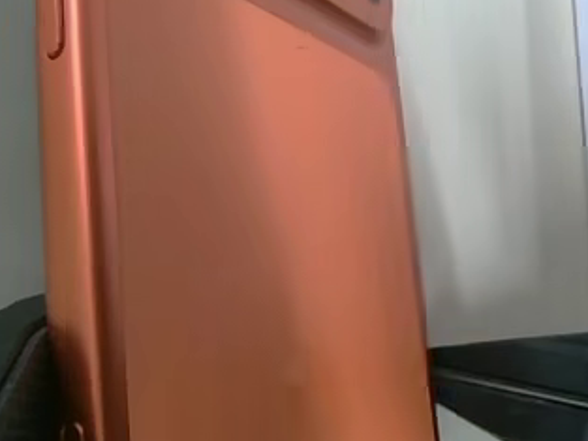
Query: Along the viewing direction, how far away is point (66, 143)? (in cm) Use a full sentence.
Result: The camera sees point (66, 143) at a depth of 8 cm.
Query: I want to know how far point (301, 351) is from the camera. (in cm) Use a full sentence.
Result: Point (301, 351) appears at a camera distance of 10 cm.
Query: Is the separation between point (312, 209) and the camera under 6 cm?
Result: Nope
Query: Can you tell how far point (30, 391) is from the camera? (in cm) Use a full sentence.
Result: Along the camera's viewing axis, point (30, 391) is 7 cm out.
